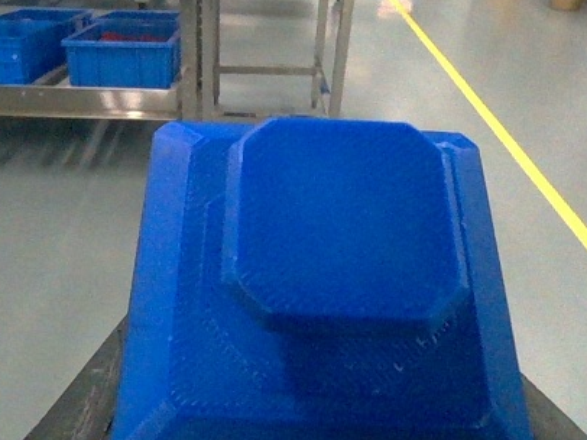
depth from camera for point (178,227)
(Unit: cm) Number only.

7.1

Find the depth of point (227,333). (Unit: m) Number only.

0.066

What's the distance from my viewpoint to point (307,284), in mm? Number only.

62

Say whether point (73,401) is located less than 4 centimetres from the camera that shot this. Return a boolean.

false

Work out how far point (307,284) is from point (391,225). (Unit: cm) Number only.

1.2

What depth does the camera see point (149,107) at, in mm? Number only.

1822

